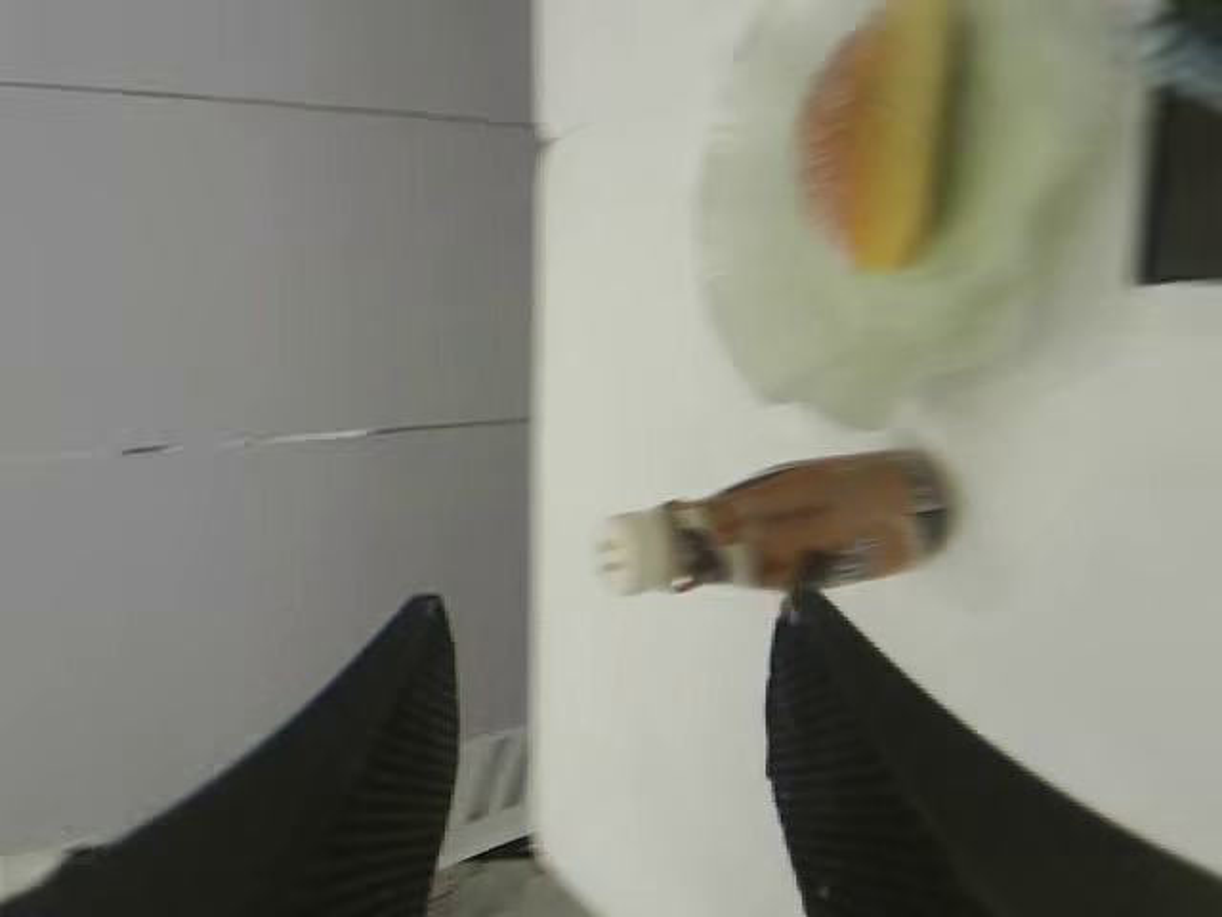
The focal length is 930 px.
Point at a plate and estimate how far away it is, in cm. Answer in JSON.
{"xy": [898, 287], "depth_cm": 43.5}
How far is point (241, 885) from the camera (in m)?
0.06
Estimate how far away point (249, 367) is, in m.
1.16
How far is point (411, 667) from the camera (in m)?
0.10
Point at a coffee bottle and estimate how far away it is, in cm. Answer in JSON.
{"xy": [802, 537], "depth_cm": 39.1}
